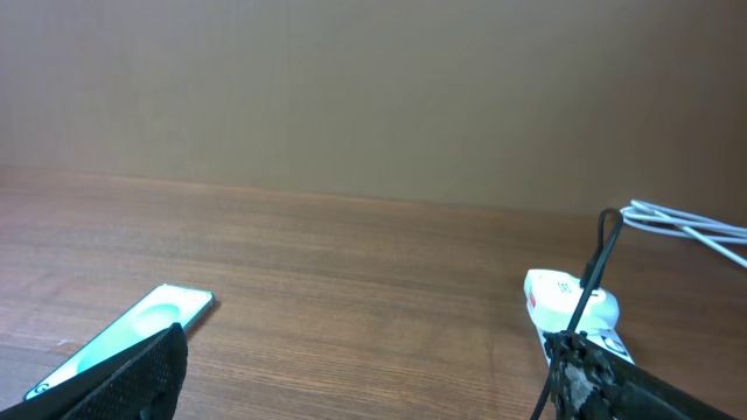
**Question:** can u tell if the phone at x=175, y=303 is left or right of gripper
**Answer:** left

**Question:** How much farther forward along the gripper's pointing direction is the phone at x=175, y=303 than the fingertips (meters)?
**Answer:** 0.227 m

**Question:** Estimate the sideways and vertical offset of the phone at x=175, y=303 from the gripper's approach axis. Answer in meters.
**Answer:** 0.194 m left / 0.169 m down

